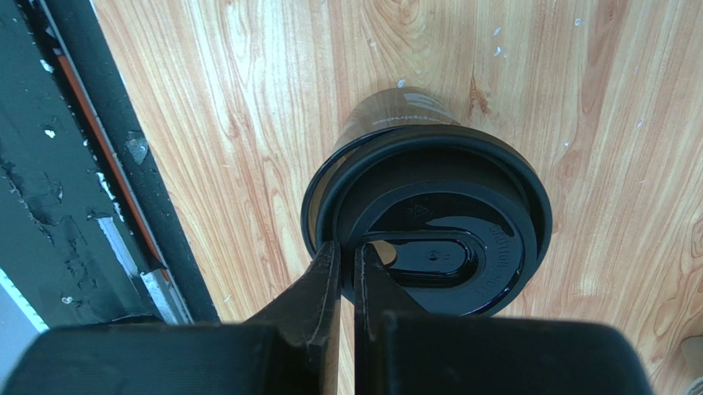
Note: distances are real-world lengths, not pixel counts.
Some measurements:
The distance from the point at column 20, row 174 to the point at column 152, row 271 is 4.3 inches.
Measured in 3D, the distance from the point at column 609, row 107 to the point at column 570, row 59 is 1.6 inches.
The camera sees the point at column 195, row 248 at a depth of 11.6 inches.
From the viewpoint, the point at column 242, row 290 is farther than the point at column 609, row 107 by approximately 3.6 inches.
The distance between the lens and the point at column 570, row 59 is 8.5 inches.
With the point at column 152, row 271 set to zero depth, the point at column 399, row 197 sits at -7.2 inches.
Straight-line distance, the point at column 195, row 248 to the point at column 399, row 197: 8.5 inches.
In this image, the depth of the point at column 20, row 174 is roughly 10.3 inches.
